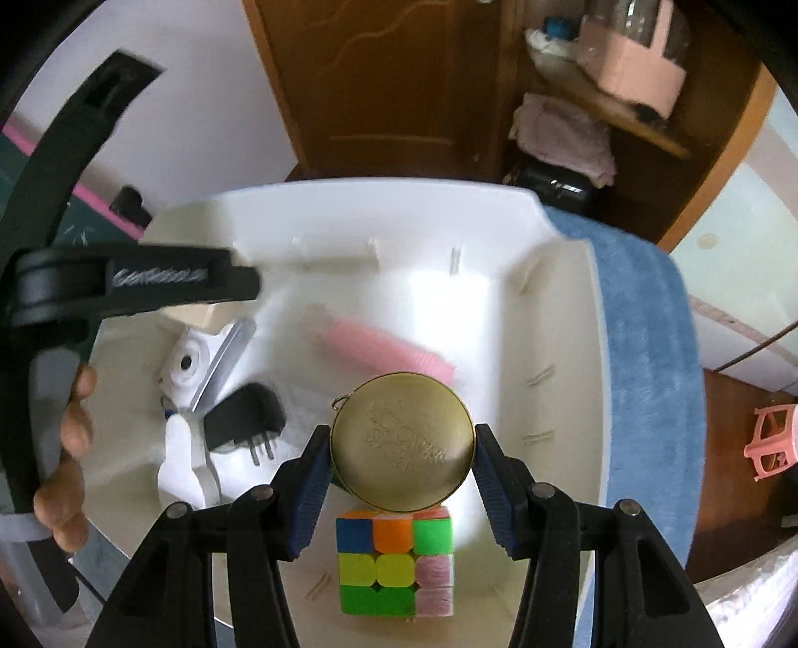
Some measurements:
(1) Planning a pinch grasp: is the gold round tin narrower than the 11 centimetres finger gap? Return JSON.
Solution: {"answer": true}
(2) The blue cover @ (658,437) is how far from the camera? (in centimeters) Return JSON.
Solution: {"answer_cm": 16.7}
(3) Camera distance of the gold round tin? (in centimeters) Return JSON.
Solution: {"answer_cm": 10.0}
